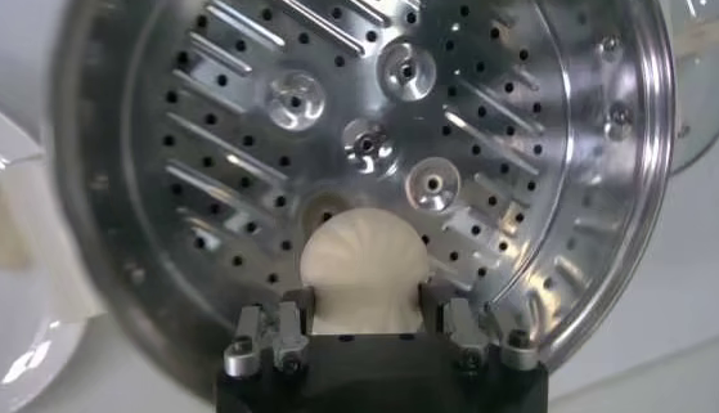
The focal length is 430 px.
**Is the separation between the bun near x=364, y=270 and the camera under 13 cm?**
no

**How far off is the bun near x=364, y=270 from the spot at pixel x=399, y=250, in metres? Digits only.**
0.023

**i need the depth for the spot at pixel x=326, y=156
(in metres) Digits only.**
0.261

